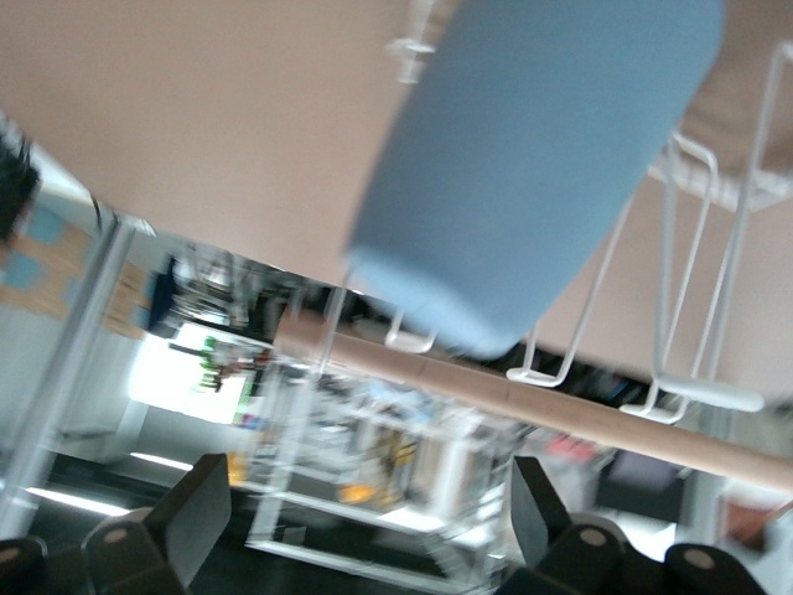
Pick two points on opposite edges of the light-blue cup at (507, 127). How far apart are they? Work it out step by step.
Real size ≈ 7.9 cm
Endpoints: (421, 75), (628, 200)
Size in pixels = √((628 − 421)² + (200 − 75)²) = 242 px
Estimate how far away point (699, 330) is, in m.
0.566
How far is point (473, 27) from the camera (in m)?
0.148
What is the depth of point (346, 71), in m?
0.303
